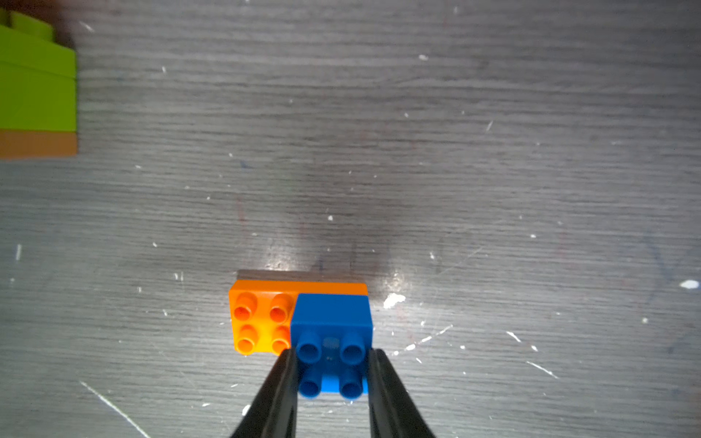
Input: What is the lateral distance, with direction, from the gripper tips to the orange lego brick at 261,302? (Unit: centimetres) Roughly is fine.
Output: left: 4 cm
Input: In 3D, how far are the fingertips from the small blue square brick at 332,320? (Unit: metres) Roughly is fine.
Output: 0.02 m
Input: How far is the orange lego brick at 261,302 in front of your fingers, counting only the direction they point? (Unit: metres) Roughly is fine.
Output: 0.02 m
